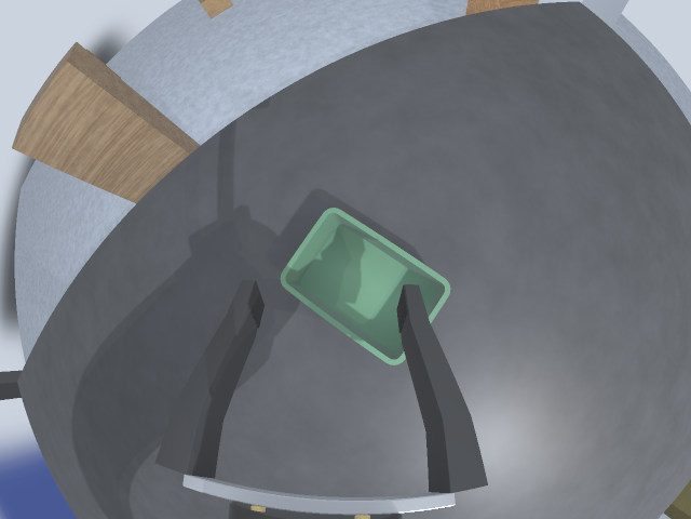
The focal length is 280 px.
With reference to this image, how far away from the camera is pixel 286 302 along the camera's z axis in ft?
0.793

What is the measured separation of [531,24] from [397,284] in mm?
464

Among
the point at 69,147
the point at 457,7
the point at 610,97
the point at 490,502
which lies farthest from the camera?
the point at 457,7

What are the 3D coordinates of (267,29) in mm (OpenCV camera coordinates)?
(-602, -1763, 1542)

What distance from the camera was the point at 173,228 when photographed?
0.276m

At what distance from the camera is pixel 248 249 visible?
0.837 feet

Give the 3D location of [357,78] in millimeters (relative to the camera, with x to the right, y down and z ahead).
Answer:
(14, -206, 267)

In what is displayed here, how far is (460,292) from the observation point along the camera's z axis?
0.219m

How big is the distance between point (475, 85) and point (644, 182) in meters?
0.261

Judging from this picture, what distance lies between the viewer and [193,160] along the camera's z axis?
0.286m

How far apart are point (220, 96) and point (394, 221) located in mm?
1835

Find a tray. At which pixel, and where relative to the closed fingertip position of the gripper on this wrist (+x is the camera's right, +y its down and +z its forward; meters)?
(360, 282), offset (0.022, -0.001, 0.076)

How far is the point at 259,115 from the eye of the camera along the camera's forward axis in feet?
0.918

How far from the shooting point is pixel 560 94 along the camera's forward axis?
0.227 m

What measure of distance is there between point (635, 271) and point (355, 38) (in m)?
1.896

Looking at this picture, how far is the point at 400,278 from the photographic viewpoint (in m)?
0.226

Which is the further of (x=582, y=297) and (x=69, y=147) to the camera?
(x=69, y=147)

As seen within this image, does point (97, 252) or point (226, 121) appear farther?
point (226, 121)
